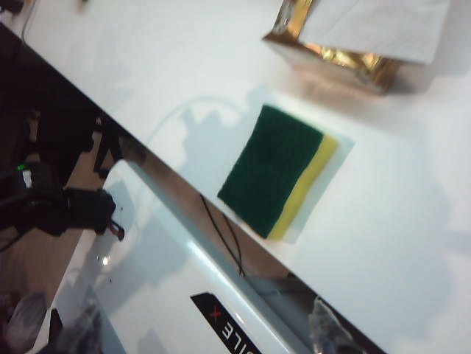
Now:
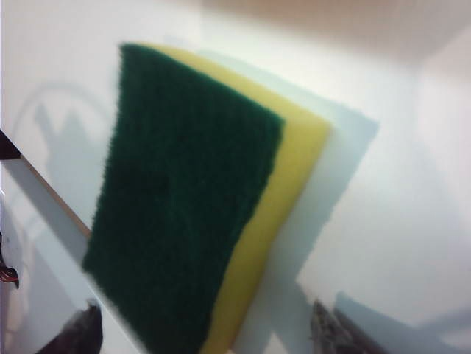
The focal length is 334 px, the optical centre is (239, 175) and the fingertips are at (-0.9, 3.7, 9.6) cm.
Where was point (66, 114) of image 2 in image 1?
[208, 114]
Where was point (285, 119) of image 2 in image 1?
[324, 134]
